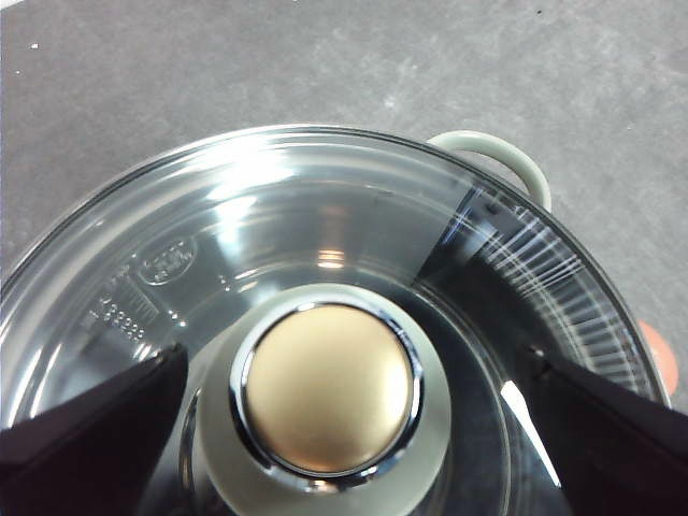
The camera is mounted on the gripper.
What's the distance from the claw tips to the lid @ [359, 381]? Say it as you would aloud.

two centimetres

